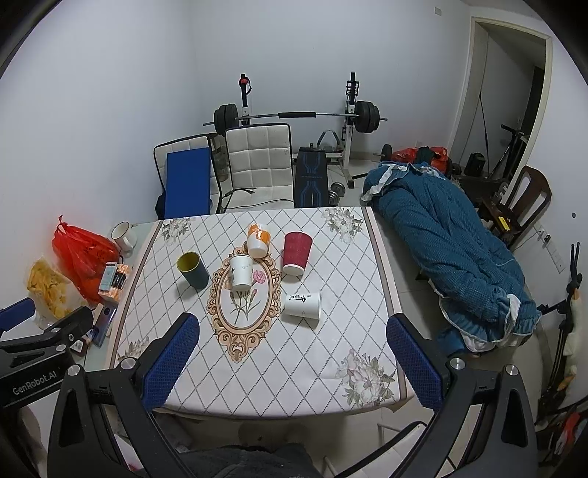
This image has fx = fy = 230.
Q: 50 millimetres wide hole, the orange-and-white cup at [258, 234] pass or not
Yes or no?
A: no
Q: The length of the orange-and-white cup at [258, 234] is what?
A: 111 millimetres
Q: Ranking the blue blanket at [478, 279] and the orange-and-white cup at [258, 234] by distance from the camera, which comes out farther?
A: the blue blanket
